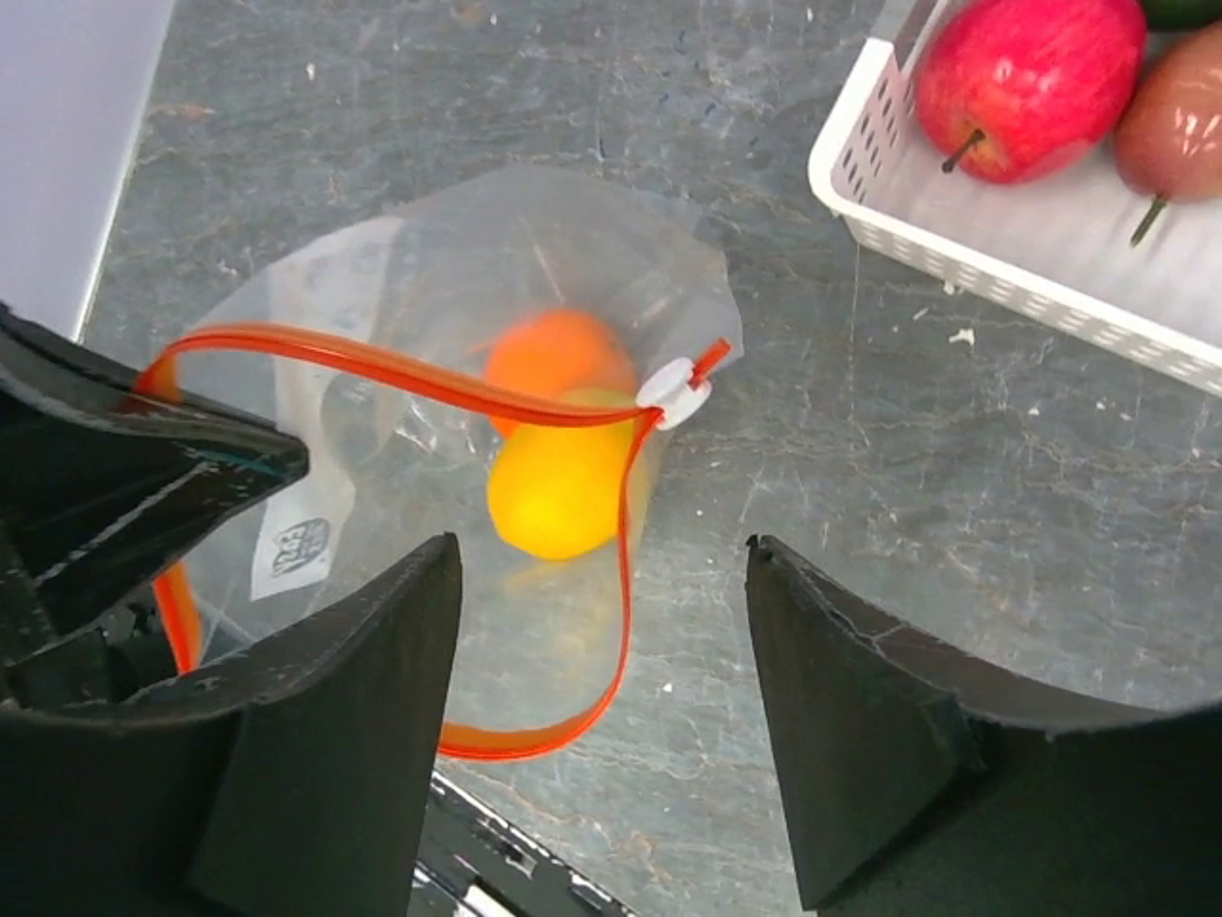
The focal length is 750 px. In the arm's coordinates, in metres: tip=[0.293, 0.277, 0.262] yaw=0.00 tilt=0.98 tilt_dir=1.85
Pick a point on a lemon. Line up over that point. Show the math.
Lemon: pixel (554, 478)
Going straight down, the gripper lands at: (793, 510)
Error right in the picture ≈ -0.079 m
Error up in the picture ≈ 0.015 m
Picture right, in the arm's axes = (cos(yaw), sin(yaw)) = (cos(0.00), sin(0.00)) = (1.000, 0.000)
Picture up, in the arm's axes = (-sin(yaw), cos(yaw)) = (0.000, 1.000)
Move = error right · picture right + error up · picture up = -0.079 · (1.000, 0.000) + 0.015 · (0.000, 1.000) = (-0.079, 0.015) m
Goal = tip + move = (0.293, 0.277) + (-0.079, 0.015) = (0.214, 0.292) m
Length of the move = √((-0.079)² + 0.015²) = 0.080 m
Lined up to begin with (within 0.02 m)? 0.080 ≥ 0.02, so no
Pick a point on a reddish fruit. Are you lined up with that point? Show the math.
Reddish fruit: pixel (1024, 81)
Going straight down, the gripper lands at: (793, 510)
Error right in the picture ≈ 0.099 m
Error up in the picture ≈ 0.164 m
Picture right, in the arm's axes = (cos(yaw), sin(yaw)) = (cos(0.00), sin(0.00)) = (1.000, 0.000)
Picture up, in the arm's axes = (-sin(yaw), cos(yaw)) = (0.000, 1.000)
Move = error right · picture right + error up · picture up = 0.099 · (1.000, 0.000) + 0.164 · (0.000, 1.000) = (0.099, 0.164) m
Goal = tip + move = (0.293, 0.277) + (0.099, 0.164) = (0.392, 0.441) m
Length of the move = √(0.099² + 0.164²) = 0.192 m
Lined up (within 0.02 m)? 0.192 ≥ 0.02, so no
